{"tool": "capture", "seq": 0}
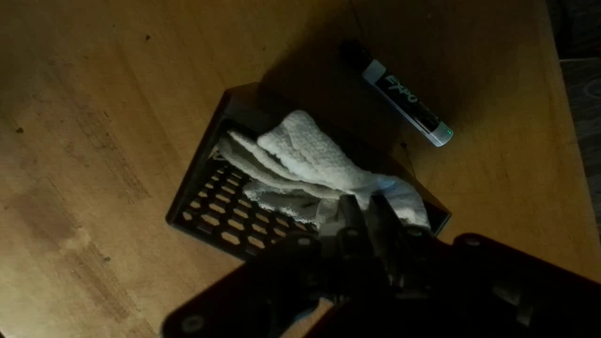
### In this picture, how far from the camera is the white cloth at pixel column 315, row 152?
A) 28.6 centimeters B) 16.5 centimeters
B)

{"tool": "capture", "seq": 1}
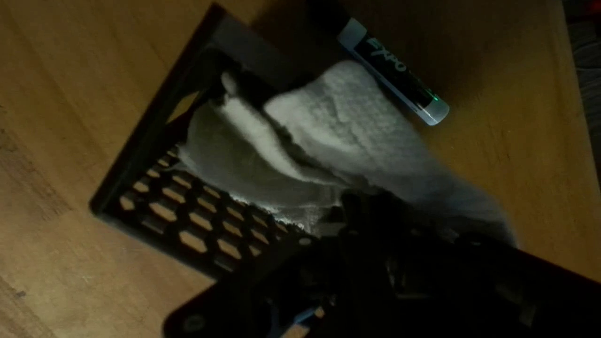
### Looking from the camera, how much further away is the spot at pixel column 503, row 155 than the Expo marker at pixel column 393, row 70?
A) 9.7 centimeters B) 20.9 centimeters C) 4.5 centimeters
C)

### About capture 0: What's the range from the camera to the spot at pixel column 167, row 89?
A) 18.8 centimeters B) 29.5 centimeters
B)

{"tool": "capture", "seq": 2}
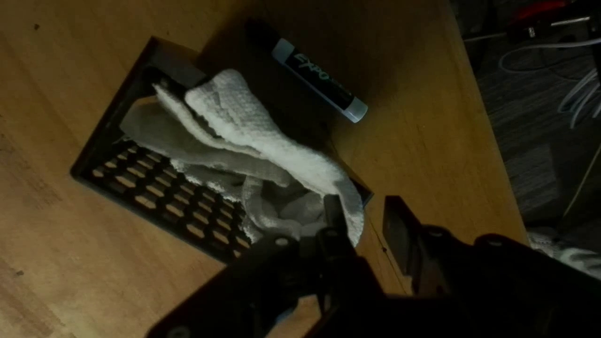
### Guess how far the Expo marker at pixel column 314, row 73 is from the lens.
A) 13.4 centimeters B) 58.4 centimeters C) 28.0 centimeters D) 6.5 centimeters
C)

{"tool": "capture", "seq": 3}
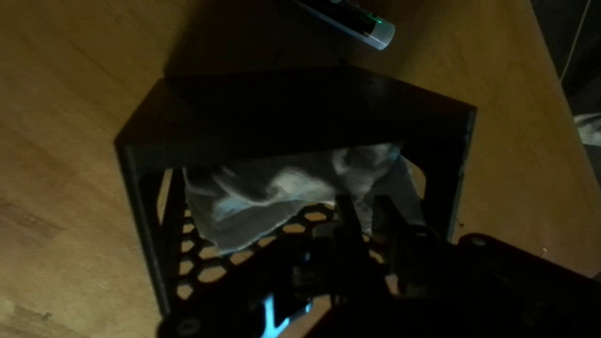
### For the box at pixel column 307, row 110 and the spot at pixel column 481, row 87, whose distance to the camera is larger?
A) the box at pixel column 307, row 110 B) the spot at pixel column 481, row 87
B)

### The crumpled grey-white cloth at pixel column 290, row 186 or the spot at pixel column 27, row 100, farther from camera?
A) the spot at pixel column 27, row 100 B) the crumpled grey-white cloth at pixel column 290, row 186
A)

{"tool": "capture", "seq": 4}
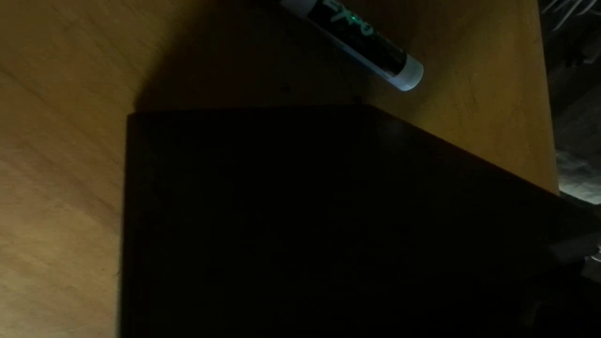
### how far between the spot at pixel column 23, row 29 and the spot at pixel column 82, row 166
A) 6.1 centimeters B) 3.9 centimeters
A)

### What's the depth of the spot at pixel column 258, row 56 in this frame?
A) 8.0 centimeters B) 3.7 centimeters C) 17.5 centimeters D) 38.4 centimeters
C)

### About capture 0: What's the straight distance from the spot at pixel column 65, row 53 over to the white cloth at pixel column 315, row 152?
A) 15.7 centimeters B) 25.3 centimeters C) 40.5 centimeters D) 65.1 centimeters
B)

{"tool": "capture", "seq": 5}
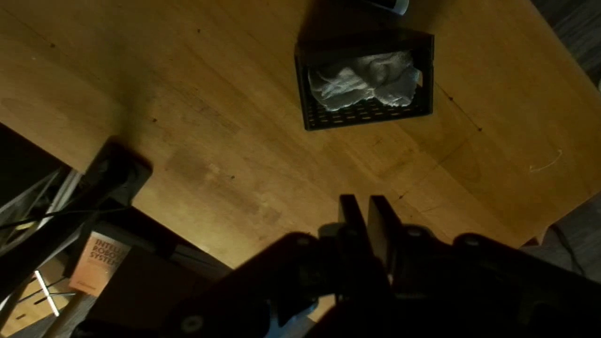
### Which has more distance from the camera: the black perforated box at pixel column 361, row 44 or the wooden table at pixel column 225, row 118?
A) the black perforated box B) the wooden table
B)

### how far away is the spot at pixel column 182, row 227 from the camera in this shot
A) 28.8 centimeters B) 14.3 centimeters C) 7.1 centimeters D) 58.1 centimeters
D)

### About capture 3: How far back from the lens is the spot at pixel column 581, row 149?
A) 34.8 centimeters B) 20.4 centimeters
A)

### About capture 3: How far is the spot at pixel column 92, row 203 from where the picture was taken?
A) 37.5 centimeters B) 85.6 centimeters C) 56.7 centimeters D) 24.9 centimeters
D)

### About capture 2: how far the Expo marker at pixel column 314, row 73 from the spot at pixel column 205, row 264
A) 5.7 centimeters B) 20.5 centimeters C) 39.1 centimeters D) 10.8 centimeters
B)

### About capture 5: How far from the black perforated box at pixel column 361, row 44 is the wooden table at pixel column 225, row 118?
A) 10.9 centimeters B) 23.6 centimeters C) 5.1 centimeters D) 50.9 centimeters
B)

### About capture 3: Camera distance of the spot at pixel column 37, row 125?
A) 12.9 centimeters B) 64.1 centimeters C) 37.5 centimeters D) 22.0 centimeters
D)

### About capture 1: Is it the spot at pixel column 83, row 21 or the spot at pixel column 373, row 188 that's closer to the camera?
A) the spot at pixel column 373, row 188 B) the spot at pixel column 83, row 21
A)

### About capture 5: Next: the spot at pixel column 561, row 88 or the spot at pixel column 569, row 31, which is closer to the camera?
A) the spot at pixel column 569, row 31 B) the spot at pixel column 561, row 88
B)

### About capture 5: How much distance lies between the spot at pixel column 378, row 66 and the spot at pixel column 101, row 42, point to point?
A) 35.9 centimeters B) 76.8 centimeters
A)

